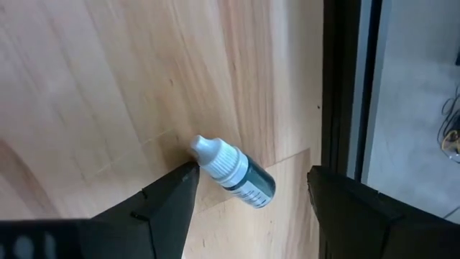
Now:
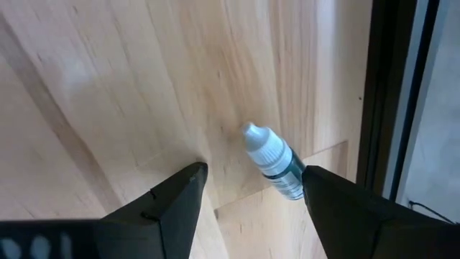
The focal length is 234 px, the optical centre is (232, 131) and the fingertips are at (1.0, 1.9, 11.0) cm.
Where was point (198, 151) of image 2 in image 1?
[152, 163]
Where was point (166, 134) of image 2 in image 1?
[115, 143]
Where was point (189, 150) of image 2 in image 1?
[142, 161]
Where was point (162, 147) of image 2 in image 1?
[112, 158]
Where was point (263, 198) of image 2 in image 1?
[226, 209]
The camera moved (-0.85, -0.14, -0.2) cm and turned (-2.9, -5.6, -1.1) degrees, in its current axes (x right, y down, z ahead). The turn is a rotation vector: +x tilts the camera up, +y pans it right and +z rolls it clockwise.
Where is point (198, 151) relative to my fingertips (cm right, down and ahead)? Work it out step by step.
Same point in image 1: (152, 163)
Lens distortion: small
Without the rotation = (152, 163) rotated by (2.9, 5.6, 1.1) degrees = (177, 149)
Parallax in x = 177 − 198 = -21 px
Pixels from centre = 177 − 232 = -55 px
Depth = (focal length × move right − pixels from centre × move ahead) / parallax = (234 × (-0.85) − (-55) × (-0.2)) / (-21) = (-198.9 − 11) / (-21) = -209.9 / (-21) = 10.0 cm
Right of the camera = (x − centre x) × depth / focal length = (198 − 232) × 10.0 / 234 = -1.5 cm
Down from the camera = (y − centre y) × depth / focal length = (151 − 131) × 10.0 / 234 = 0.9 cm
From the fingertips = (right, down, depth) − fingertips = (-1.5, 0.9, 10.0) − (1.0, 1.9, 11.0) = (-2.5, -1.0, -1.0) cm
Between the fingers? maybe
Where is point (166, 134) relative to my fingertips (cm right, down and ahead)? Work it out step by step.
Same point in image 1: (115, 143)
Lens distortion: small
Without the rotation = (115, 143) rotated by (2.9, 5.6, 1.1) degrees = (142, 129)
Parallax in x = 142 − 166 = -24 px
Pixels from centre = 142 − 232 = -90 px
Depth = (focal length × move right − pixels from centre × move ahead) / parallax = (234 × (-0.85) − (-90) × (-0.2)) / (-24) = (-198.9 − 18) / (-24) = -216.9 / (-24) = 9.0 cm
Right of the camera = (x − centre x) × depth / focal length = (166 − 232) × 9.0 / 234 = -2.5 cm
Down from the camera = (y − centre y) × depth / focal length = (134 − 131) × 9.0 / 234 = 0.1 cm
From the fingertips = (right, down, depth) − fingertips = (-2.5, 0.1, 9.0) − (1.0, 1.9, 11.0) = (-3.5, -1.8, -2.0) cm
Between the fingers? no
